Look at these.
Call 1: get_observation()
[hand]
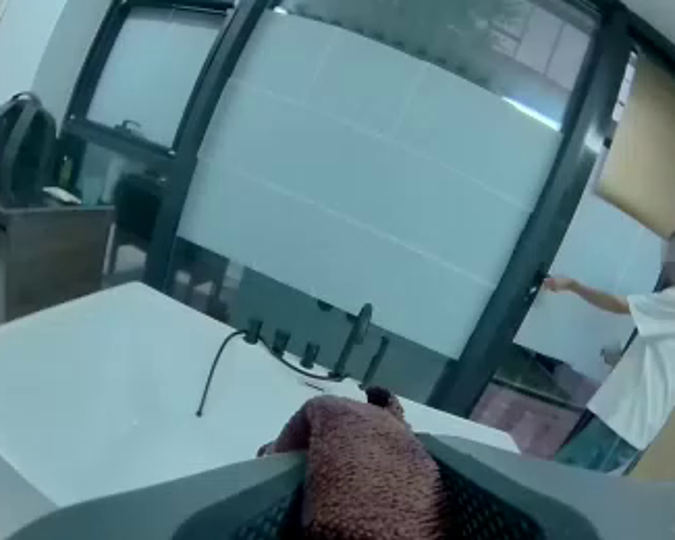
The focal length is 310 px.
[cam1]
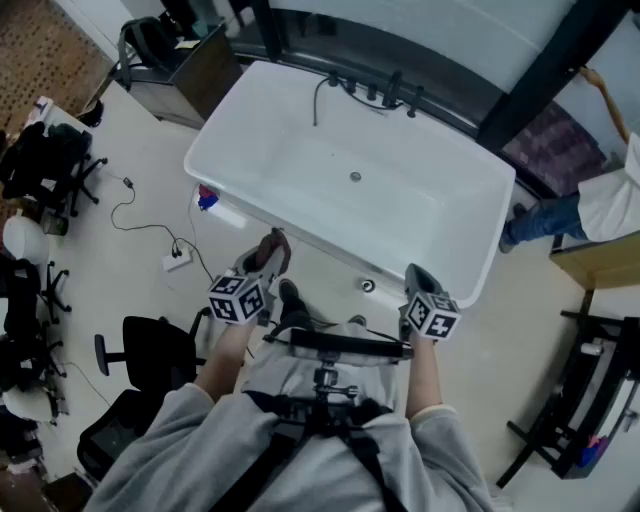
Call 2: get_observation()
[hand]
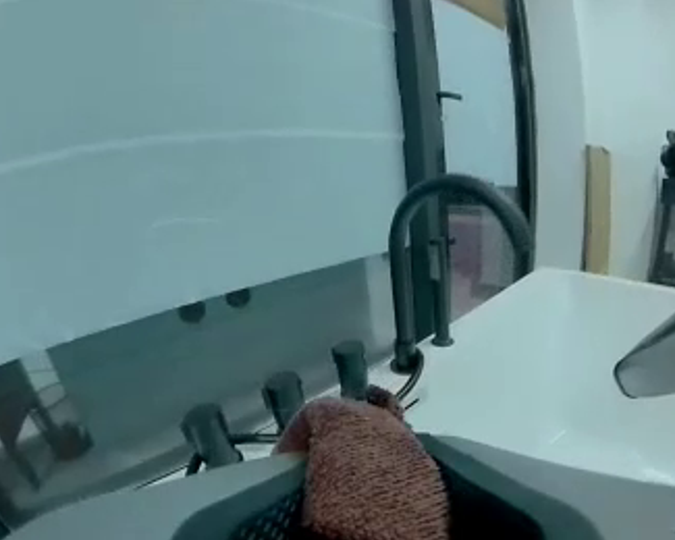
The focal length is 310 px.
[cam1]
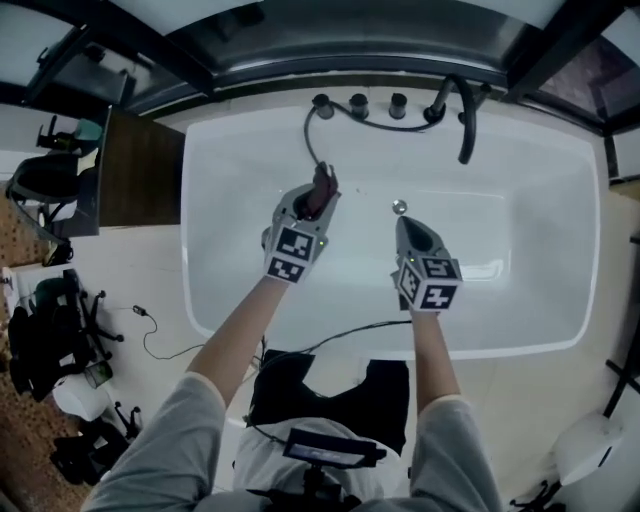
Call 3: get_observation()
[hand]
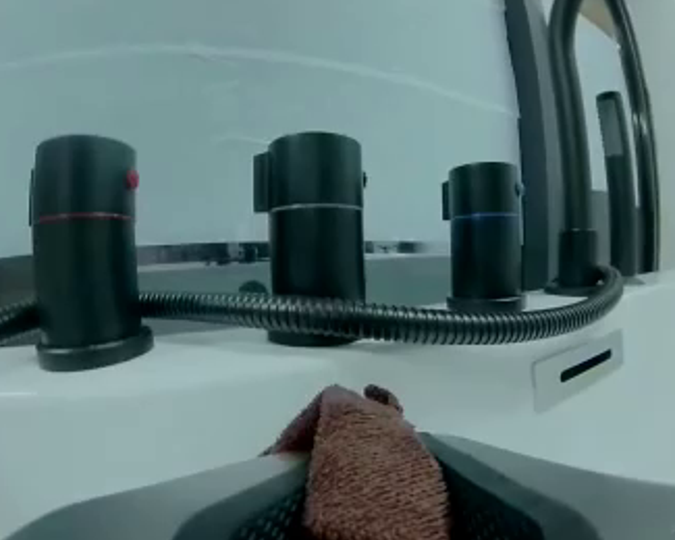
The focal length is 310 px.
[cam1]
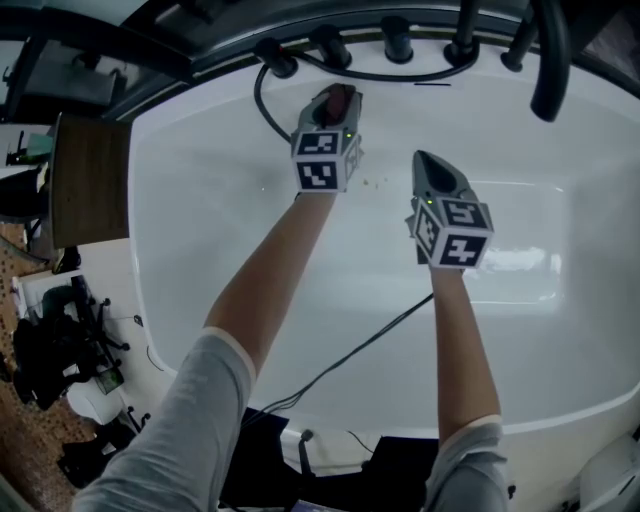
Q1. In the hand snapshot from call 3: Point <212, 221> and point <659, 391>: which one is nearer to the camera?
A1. Point <659, 391>.

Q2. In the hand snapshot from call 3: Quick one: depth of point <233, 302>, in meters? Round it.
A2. Around 0.1 meters.

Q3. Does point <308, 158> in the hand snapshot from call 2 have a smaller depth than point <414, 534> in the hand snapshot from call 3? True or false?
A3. False.

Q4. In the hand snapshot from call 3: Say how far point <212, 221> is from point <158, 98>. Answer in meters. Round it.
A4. Around 0.3 meters.

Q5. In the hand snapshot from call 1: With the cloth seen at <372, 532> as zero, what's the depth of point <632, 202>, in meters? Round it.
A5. Around 1.1 meters.

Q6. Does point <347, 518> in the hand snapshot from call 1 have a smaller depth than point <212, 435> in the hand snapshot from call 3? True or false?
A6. True.

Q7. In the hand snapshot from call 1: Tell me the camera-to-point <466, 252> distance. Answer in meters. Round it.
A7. Around 1.3 meters.

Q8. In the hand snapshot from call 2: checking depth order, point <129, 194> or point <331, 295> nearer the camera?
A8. Point <129, 194>.

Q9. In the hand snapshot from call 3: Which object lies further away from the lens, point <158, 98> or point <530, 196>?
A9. Point <530, 196>.

